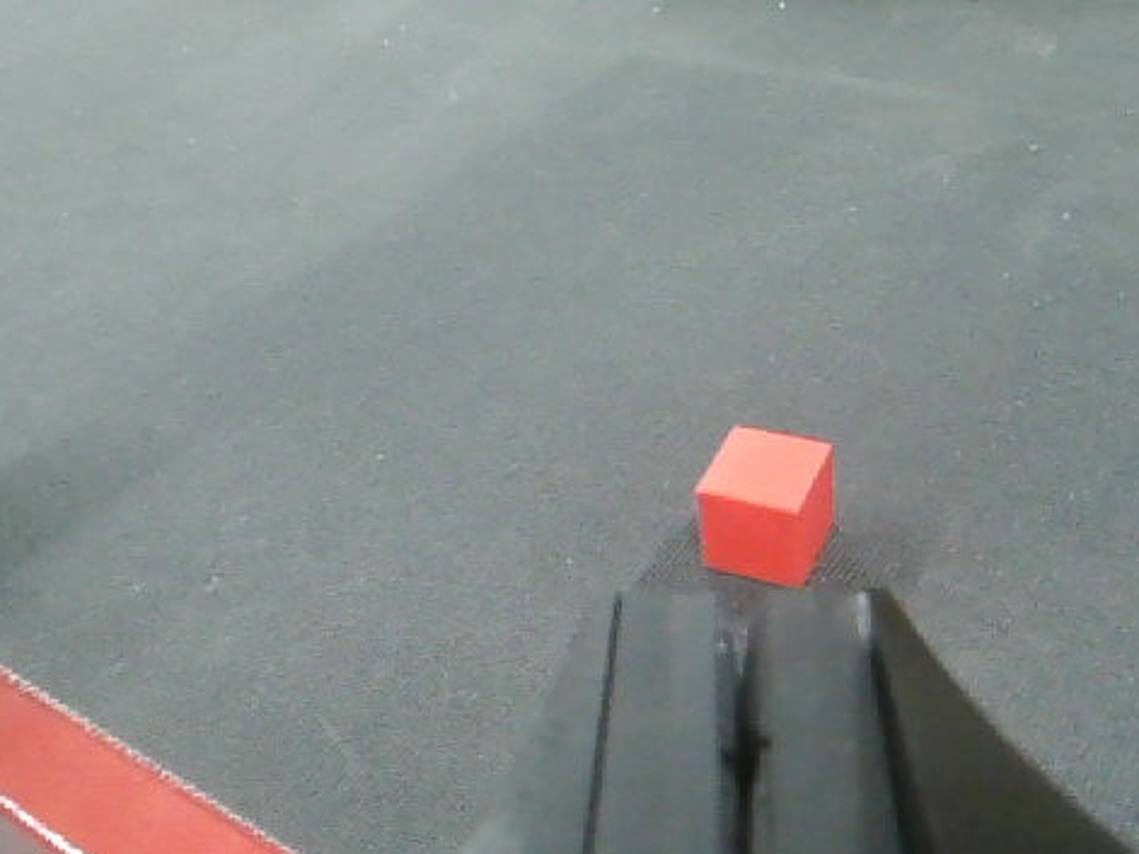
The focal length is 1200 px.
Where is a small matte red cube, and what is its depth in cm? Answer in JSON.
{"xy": [767, 485], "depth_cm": 37.9}
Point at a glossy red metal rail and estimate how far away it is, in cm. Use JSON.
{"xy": [112, 852], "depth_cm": 32.1}
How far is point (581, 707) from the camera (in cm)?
9.8
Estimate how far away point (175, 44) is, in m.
0.841
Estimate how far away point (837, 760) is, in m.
0.093
